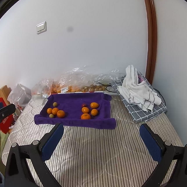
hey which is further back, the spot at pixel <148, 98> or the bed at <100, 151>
The spot at pixel <148, 98>.
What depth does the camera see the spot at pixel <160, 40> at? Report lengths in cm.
39.9 cm.
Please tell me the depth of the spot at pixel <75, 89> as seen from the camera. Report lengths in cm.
58.4 cm.
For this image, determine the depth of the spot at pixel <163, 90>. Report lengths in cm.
46.5 cm.
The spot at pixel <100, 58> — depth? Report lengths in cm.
59.3 cm.
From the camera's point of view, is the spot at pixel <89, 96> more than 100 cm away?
No.
